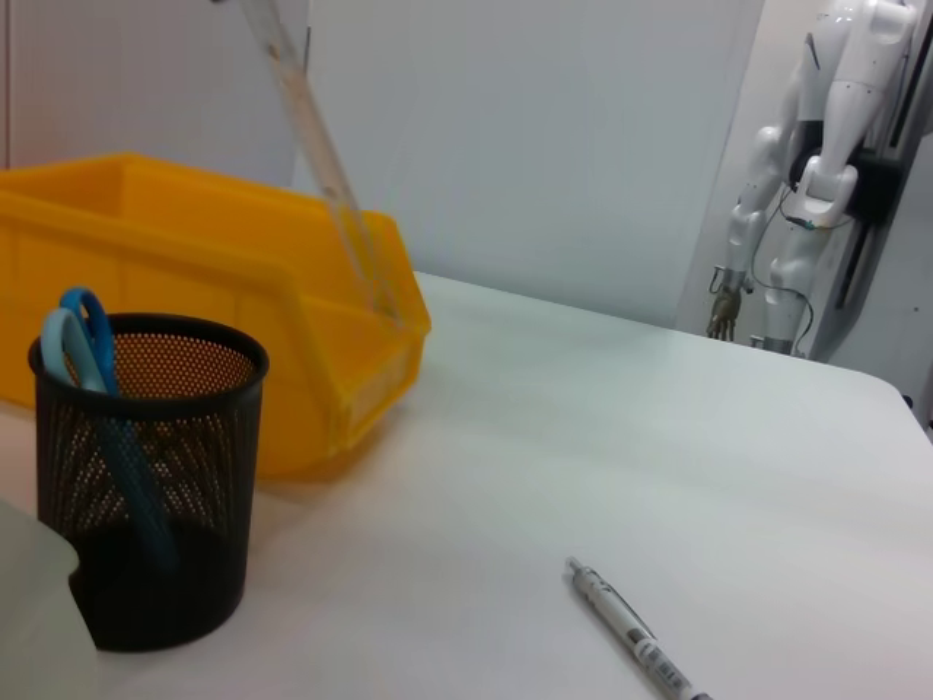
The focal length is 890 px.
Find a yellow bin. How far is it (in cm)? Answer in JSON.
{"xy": [161, 236], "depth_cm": 41.5}
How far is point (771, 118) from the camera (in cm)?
226.3
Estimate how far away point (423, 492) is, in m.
0.473
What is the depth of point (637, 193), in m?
0.807
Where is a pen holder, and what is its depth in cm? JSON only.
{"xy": [182, 416], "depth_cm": 30.2}
